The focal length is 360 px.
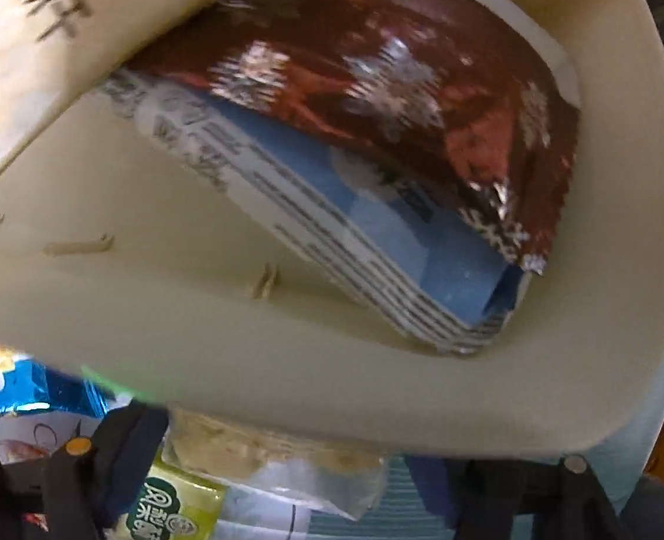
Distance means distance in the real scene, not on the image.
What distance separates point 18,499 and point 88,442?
1.02 inches

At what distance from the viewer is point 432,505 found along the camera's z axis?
0.07 m

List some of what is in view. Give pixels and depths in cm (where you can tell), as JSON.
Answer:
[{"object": "dark red foil bag", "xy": [382, 63]}, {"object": "small green packet", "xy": [173, 520], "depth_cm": 10.2}, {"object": "blue-and-white pack", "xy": [337, 228]}, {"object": "tan cracker pack", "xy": [72, 9]}]

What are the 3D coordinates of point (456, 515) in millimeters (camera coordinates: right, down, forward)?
(29, 51, 60)

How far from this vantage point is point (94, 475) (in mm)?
57

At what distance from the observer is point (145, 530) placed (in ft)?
0.33

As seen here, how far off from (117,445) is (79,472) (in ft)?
0.04

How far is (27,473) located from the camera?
0.172ft

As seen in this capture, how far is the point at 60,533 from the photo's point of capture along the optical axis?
3.7cm

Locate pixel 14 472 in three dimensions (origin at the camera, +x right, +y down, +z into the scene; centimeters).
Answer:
(-7.6, 5.1, 5.1)

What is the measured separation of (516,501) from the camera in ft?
0.18

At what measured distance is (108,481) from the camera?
0.06m

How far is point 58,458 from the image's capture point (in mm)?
56
